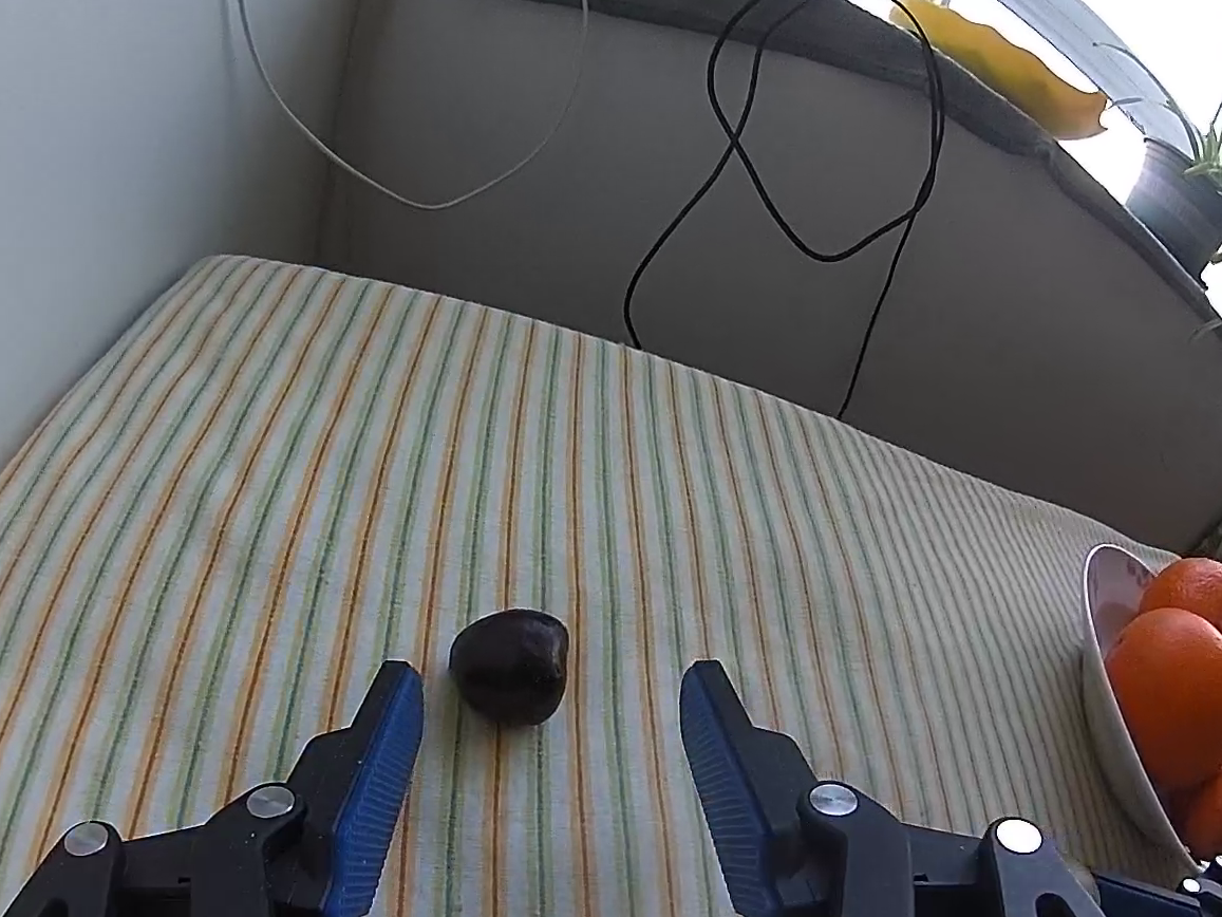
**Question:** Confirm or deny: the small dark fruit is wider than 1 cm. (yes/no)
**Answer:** Yes

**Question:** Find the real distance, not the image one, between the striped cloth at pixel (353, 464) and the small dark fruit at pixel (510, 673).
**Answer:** 7.7 cm

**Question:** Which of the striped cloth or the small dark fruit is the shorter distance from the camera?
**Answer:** The small dark fruit

